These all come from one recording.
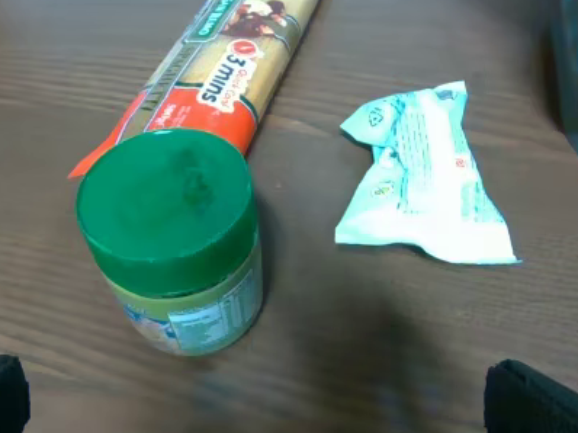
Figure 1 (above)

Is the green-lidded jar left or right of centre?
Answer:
left
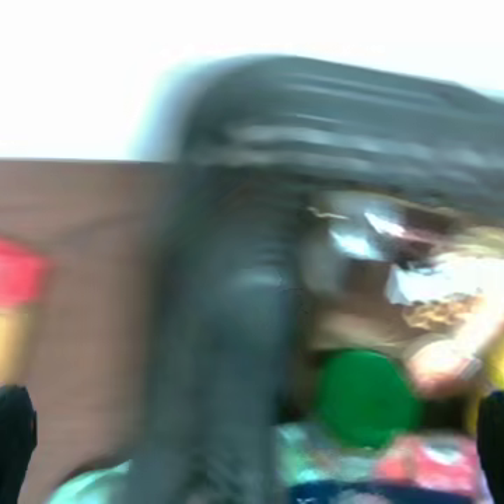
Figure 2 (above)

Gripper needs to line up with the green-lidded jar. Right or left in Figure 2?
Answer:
right
